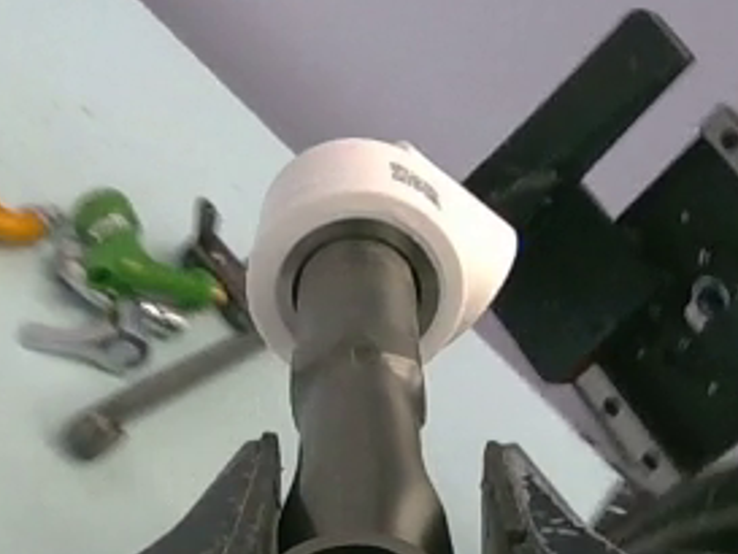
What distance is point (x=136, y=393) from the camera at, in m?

0.568 m

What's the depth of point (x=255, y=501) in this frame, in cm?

12.9 cm

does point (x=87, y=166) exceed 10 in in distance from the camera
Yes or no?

yes

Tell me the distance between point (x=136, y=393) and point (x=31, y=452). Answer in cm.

6.5 cm

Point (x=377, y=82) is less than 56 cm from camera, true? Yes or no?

no

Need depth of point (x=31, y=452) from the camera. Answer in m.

0.526 m

